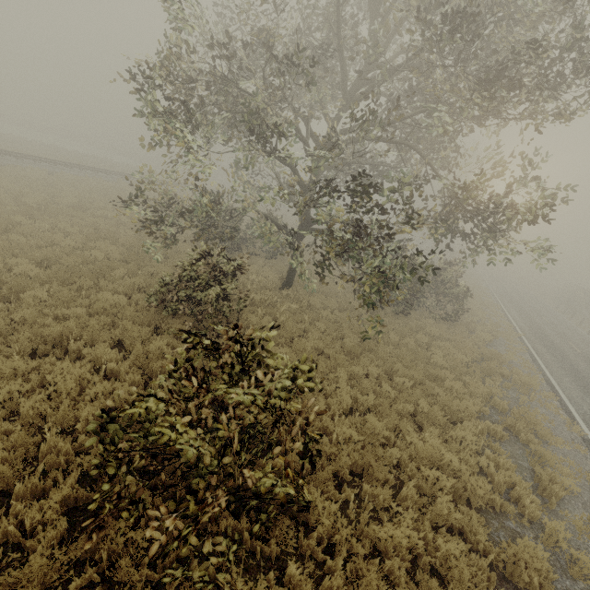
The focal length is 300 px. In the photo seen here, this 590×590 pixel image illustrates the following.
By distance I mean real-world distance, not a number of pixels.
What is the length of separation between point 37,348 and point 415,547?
28.9 ft

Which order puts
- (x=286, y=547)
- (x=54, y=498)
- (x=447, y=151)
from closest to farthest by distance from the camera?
(x=54, y=498), (x=286, y=547), (x=447, y=151)

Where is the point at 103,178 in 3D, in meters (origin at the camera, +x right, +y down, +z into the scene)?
(-17.35, -10.57, 26.75)

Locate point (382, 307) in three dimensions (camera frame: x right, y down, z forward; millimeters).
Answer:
(4381, 626, 14836)

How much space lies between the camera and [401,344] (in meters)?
12.0

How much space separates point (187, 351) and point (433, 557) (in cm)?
537

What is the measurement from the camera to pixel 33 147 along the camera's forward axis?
31.7 metres

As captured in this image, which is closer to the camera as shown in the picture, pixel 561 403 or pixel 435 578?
pixel 435 578

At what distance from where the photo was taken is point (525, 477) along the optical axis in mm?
7430

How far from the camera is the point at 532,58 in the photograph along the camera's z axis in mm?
6668

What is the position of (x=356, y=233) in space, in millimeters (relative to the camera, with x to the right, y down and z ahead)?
(1602, -1602, 7711)

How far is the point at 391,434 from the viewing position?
7250 millimetres

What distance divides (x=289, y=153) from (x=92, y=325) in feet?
21.8

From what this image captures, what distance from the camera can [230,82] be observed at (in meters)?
9.23

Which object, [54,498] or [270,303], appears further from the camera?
[270,303]

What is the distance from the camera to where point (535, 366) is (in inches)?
598

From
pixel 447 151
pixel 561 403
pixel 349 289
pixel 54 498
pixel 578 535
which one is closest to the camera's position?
pixel 54 498

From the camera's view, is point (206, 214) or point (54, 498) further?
point (206, 214)

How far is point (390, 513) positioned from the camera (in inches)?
221

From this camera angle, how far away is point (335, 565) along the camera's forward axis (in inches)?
175

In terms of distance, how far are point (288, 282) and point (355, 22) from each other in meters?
11.0

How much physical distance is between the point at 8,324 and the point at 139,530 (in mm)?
5912

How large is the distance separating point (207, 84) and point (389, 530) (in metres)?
12.3
